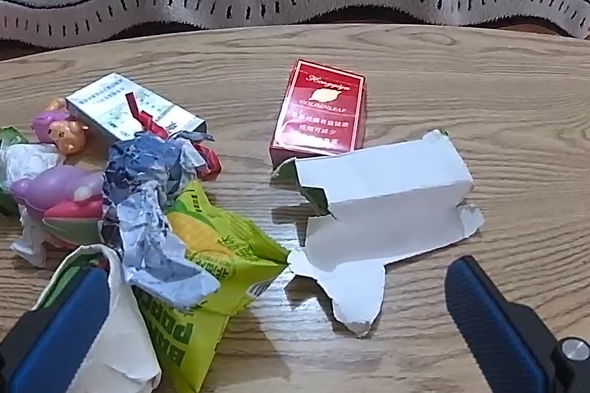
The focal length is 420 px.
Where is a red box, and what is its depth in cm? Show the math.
Location: (323, 113)
Edge pixels: (280, 112), (363, 134)
Span in pixels = √((363 - 280)² + (134 - 112)²) = 86 px
Actual span ≈ 5.9 cm
Distance from the camera = focal length · actual span / span in pixels = 420 · 5.9 / 86 = 28.8 cm
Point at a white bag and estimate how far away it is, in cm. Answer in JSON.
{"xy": [115, 370], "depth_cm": 13.2}
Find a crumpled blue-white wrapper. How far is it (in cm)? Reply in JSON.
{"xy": [149, 208], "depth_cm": 17.3}
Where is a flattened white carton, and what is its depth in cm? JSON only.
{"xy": [386, 208], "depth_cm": 21.6}
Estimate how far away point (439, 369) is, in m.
0.17
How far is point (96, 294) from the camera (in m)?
0.10
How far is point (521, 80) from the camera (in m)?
0.36
